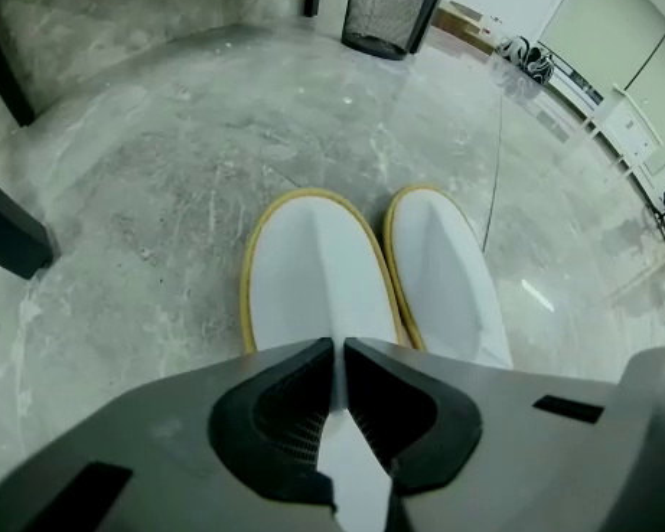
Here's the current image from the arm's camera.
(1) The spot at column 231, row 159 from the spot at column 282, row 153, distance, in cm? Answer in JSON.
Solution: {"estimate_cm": 5.0}
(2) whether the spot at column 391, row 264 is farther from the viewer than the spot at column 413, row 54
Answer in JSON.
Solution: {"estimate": false}
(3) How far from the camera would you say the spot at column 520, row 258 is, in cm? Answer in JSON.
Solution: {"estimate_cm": 20.9}
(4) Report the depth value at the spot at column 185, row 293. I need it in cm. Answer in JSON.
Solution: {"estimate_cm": 13.4}
